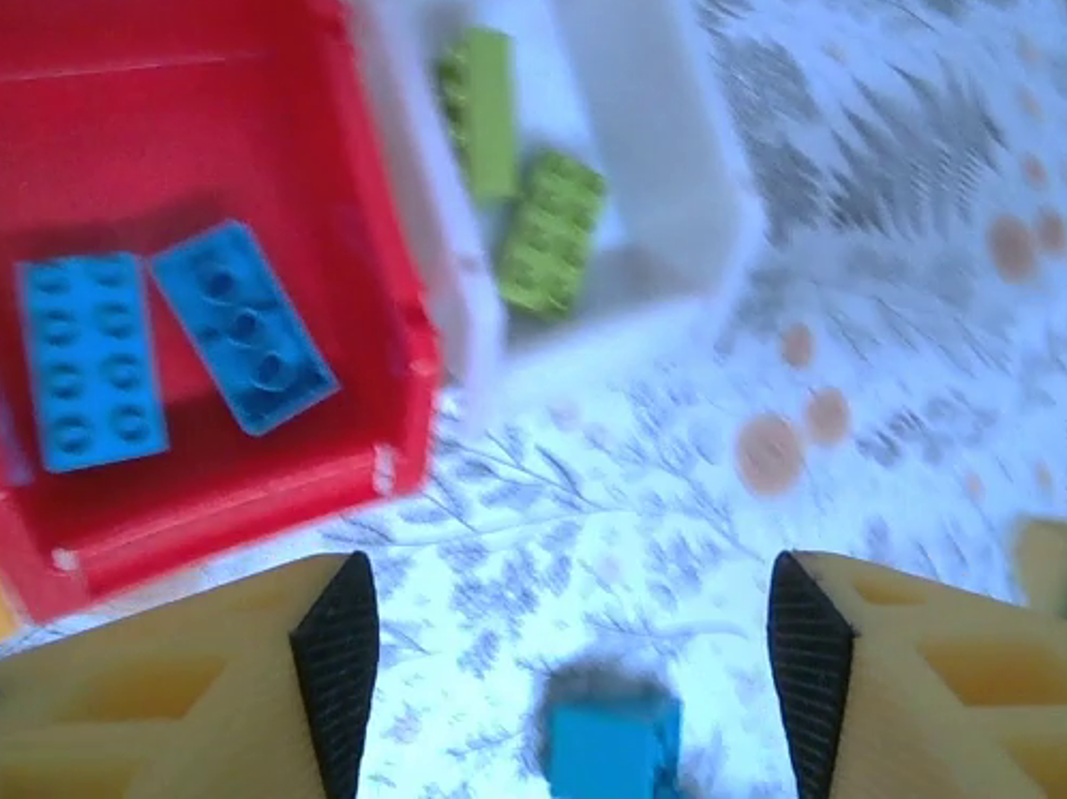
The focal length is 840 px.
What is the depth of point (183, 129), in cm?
29.3
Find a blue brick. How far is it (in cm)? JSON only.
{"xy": [215, 279], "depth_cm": 27.3}
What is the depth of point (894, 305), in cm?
43.5
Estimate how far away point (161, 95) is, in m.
0.29
